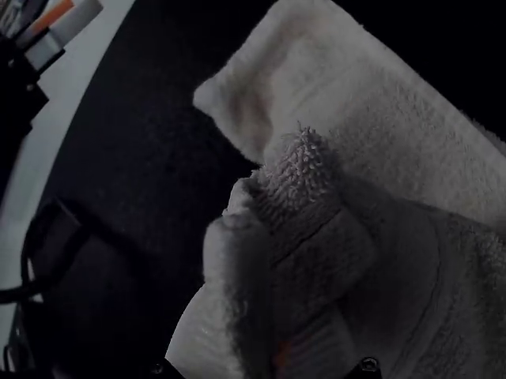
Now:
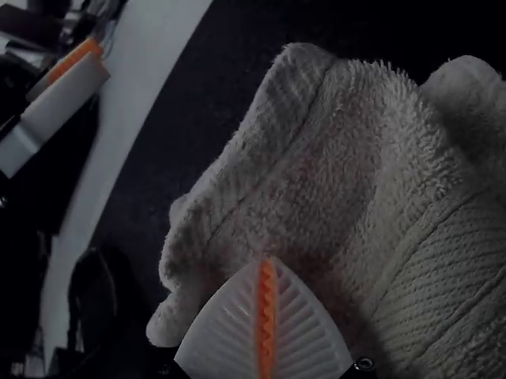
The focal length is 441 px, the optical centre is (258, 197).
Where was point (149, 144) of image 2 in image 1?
[89, 112]
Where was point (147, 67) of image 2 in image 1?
[75, 61]
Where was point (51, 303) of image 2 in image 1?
out of view
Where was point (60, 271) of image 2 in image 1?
[3, 253]
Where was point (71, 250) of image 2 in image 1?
[13, 229]
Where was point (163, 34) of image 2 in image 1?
[88, 33]
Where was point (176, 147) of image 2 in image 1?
[116, 105]
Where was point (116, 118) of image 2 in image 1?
[48, 108]
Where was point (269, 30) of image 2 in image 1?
[186, 13]
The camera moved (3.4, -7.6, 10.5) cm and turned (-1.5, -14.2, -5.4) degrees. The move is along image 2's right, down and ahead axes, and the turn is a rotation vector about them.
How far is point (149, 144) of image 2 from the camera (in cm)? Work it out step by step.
Same point in image 1: (89, 112)
Lens distortion: too large to triangulate
Depth by eye ~ 39.4 cm
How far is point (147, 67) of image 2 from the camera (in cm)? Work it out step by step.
Same point in image 1: (75, 61)
Lens distortion: too large to triangulate
Depth by eye ~ 52.0 cm
